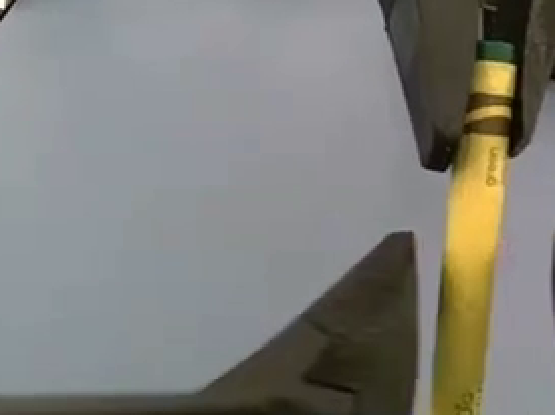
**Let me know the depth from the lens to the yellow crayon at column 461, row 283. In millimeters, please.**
Approx. 106 millimeters

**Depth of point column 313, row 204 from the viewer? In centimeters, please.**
Approx. 37.8 centimeters

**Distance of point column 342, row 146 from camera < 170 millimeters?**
No

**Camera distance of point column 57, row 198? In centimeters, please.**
Approx. 38.9 centimeters

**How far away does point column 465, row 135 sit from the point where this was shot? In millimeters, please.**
Approx. 104 millimeters

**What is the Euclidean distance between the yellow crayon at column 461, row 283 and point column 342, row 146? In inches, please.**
Approx. 12.2 inches

